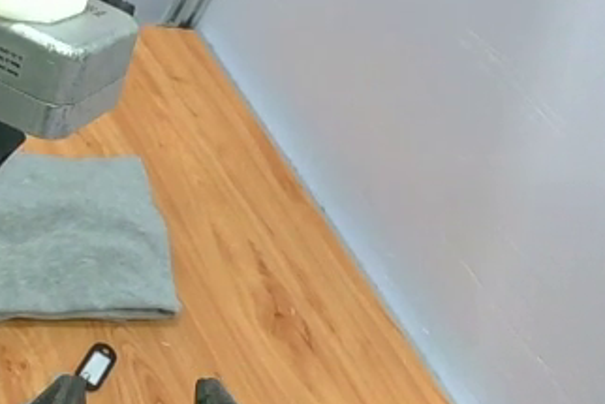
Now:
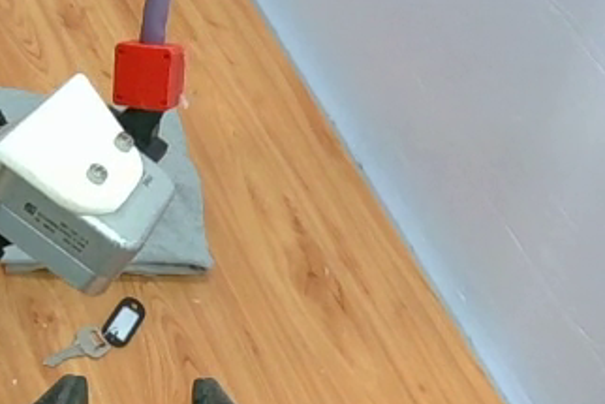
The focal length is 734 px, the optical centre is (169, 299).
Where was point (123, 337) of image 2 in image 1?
[95, 381]
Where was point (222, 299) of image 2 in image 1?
[191, 341]
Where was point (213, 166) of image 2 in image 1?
[179, 214]
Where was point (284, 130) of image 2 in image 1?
[248, 177]
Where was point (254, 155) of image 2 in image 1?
[219, 202]
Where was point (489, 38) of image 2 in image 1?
[436, 85]
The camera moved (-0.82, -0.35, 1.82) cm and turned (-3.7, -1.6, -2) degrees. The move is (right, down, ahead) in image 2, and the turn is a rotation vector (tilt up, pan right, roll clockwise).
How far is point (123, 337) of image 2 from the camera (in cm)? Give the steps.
Same point in image 1: (95, 381)
Lens distortion: small
Corrected for the turn = (95, 381) rotated by (3.7, 1.6, 2) degrees = (114, 331)
Parallax in x = 114 - 123 = -9 px, too small to triangulate
Depth: about 53.6 cm
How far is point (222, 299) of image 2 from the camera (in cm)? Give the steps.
Same point in image 1: (191, 341)
Lens distortion: small
Corrected for the turn = (191, 341) rotated by (3.7, 1.6, 2) degrees = (211, 295)
Parallax in x = 211 - 222 = -11 px
Pixels from centre = 211 - 169 = 42 px
Depth = (focal length * move right - pixels from centre * move ahead) / parallax = (734 * (-0.82) - 42 * 1.82) / (-11) = (-601.88 - 76.44) / (-11) = -678.32 / (-11) = 61.7 cm
